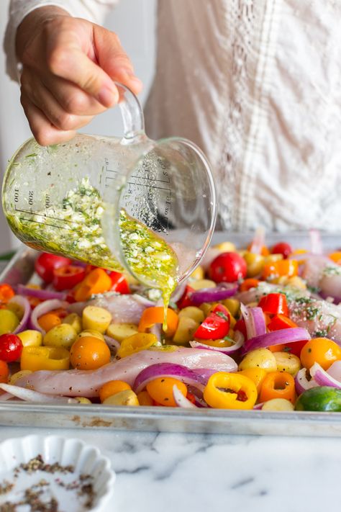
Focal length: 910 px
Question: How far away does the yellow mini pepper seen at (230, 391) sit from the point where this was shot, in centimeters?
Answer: 67.9 cm

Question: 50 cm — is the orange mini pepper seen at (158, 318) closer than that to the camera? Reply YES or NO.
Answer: NO

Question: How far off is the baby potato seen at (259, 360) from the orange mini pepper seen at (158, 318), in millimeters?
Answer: 100 mm

